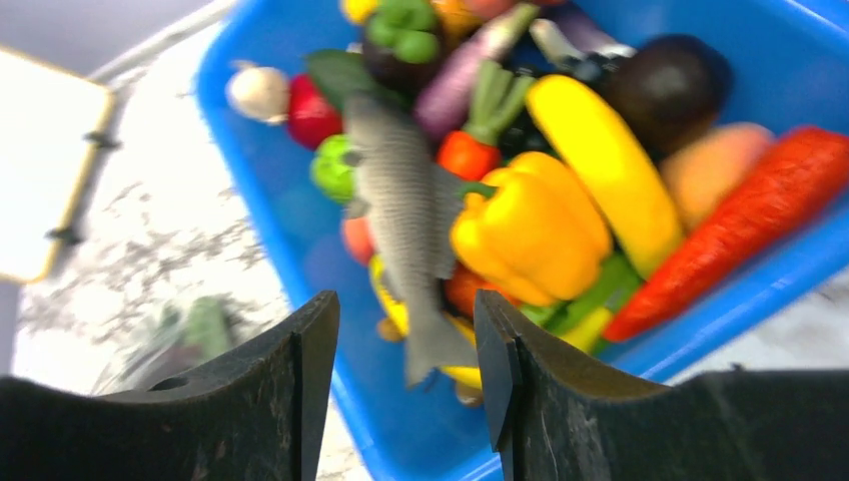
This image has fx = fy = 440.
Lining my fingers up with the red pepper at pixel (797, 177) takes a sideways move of 6.9 inches to the right.
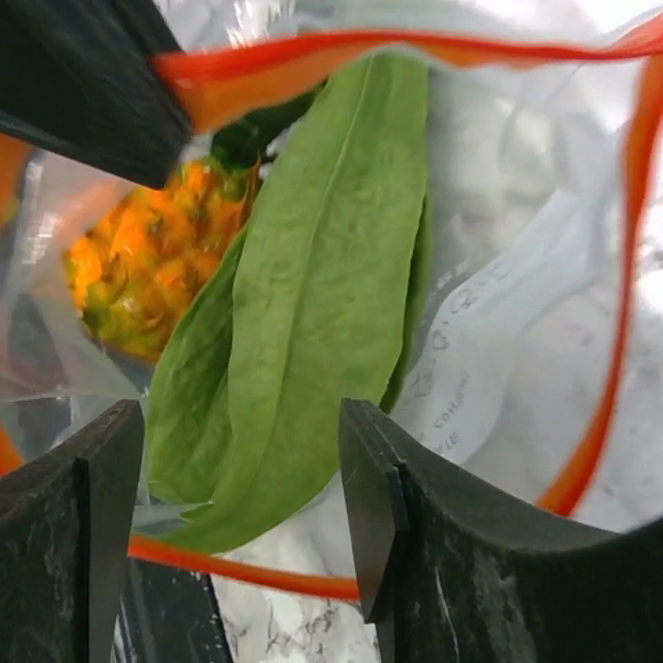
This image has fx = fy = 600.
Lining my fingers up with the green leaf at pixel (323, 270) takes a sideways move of 1.1 inches to the right.
